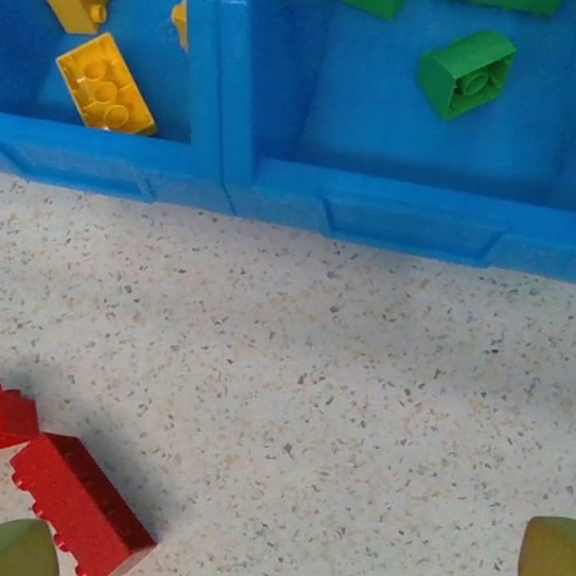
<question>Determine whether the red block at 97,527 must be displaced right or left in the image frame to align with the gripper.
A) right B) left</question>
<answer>A) right</answer>
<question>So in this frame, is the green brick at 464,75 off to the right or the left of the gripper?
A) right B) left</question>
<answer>A) right</answer>
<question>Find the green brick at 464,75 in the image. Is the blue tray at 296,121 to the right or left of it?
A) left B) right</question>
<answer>A) left</answer>
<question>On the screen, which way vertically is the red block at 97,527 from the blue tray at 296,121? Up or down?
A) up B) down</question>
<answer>B) down</answer>
